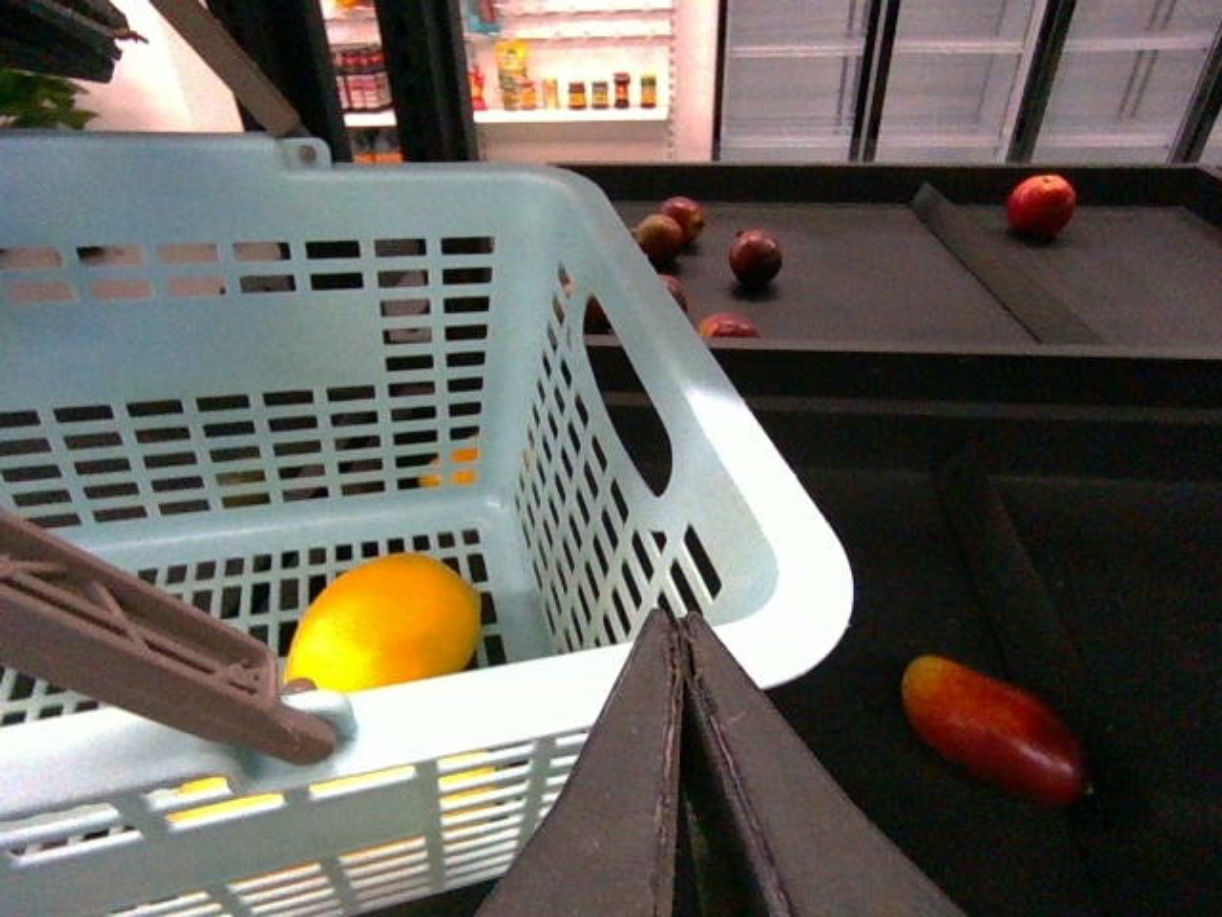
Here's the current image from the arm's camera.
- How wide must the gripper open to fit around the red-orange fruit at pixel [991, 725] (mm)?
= 65
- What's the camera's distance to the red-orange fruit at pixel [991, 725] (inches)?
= 19.2
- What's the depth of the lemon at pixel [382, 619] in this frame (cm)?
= 30.7
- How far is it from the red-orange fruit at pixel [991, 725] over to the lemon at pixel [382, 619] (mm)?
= 398
